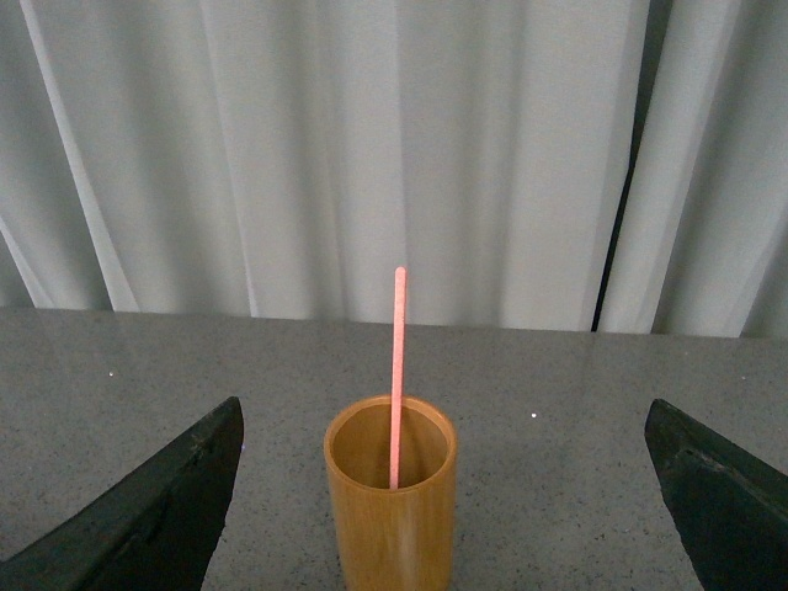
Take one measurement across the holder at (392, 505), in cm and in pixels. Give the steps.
Physical span ≈ 7.3 cm
Edges: (330, 492), (454, 492)
Span in the image = 454 - 330 = 124 px
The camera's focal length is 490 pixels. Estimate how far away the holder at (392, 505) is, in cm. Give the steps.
Distance from the camera = focal length × physical span / span in the image = 490 × 7.3 / 124 = 28.8 cm
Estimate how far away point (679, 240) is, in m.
0.592
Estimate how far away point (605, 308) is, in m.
0.634
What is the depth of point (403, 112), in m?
0.519
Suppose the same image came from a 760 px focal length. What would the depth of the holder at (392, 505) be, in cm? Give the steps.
Distance from the camera = focal length × physical span / span in the image = 760 × 7.3 / 124 = 44.7 cm
